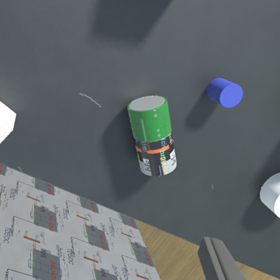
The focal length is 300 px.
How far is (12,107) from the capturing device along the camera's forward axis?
190 mm

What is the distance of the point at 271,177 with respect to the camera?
0.920ft

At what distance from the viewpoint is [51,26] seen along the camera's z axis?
178mm

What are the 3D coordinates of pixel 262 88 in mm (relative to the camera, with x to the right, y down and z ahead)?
(88, -38, 241)

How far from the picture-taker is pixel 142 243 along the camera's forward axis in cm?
99.7

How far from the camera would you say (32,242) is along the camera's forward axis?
2.232 ft

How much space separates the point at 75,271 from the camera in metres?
0.692

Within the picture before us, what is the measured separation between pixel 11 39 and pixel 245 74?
0.163 metres

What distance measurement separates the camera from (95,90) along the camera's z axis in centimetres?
20.3

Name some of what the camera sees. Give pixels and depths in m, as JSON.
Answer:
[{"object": "battery", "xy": [152, 135], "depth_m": 0.201}, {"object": "cap", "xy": [225, 92], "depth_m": 0.212}]

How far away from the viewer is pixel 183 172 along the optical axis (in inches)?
9.95

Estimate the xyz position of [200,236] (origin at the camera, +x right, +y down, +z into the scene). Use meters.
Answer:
(0.053, 0.087, 0.289)
